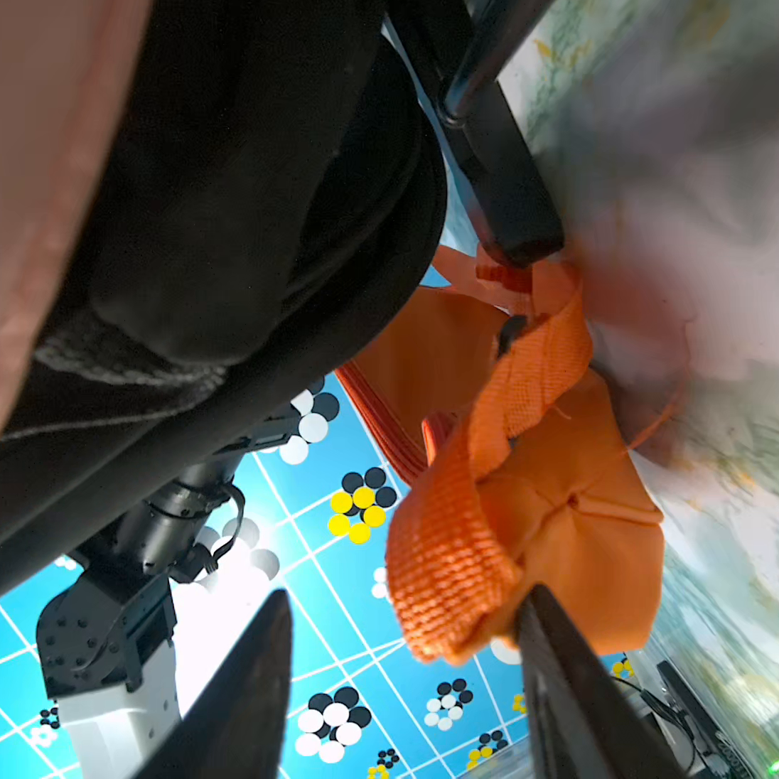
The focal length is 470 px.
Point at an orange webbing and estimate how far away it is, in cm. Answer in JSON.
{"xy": [453, 573], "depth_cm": 9.5}
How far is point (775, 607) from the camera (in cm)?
17.5
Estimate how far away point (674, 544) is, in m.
0.241
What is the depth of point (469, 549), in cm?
9.5
